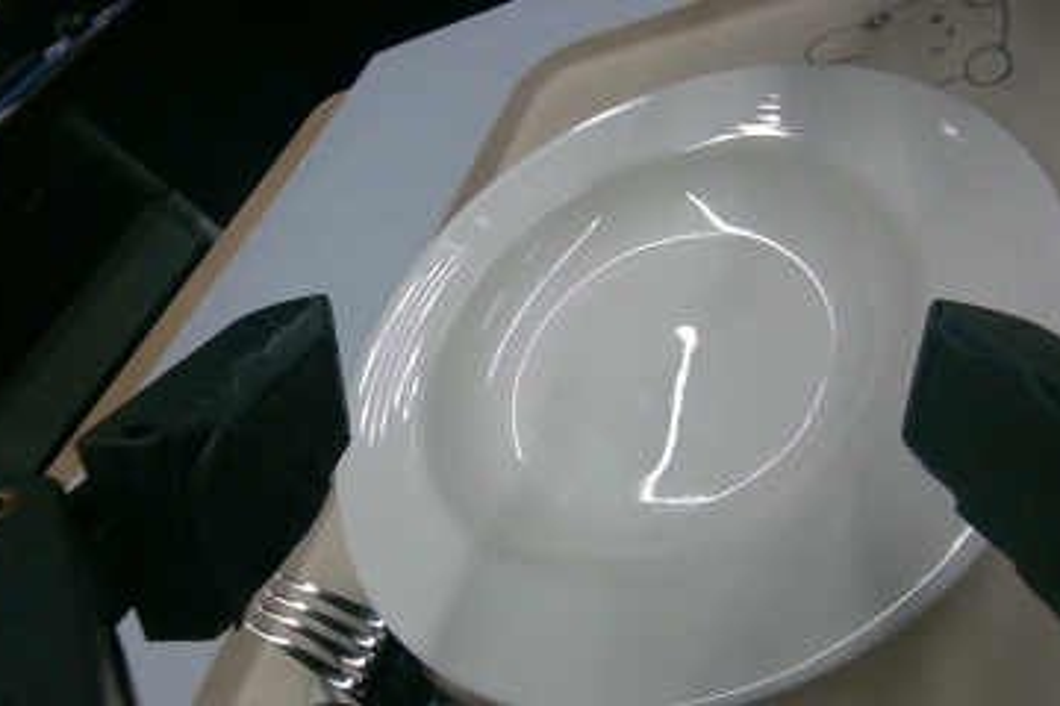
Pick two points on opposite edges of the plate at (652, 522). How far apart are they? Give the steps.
True span ≈ 19.3 cm
Edges: (375, 600), (1050, 185)
Span in the image = √((1050 − 375)² + (600 − 185)²) = 792 px
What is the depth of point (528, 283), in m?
0.250
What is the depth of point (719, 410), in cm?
19.4
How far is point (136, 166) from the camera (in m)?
1.595
